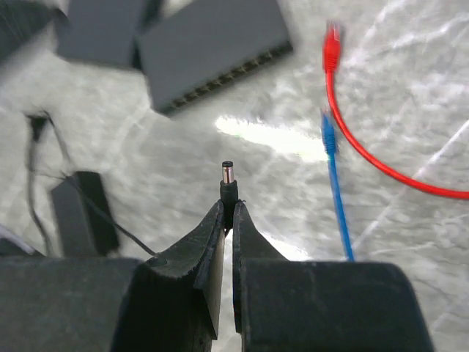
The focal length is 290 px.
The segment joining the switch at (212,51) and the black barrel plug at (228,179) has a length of 0.193 metres.
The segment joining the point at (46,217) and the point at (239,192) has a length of 0.312 metres.
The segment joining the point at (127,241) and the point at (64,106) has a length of 0.231 metres.
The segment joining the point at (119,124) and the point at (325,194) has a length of 0.270 metres.
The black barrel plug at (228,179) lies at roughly 0.141 metres from the camera.
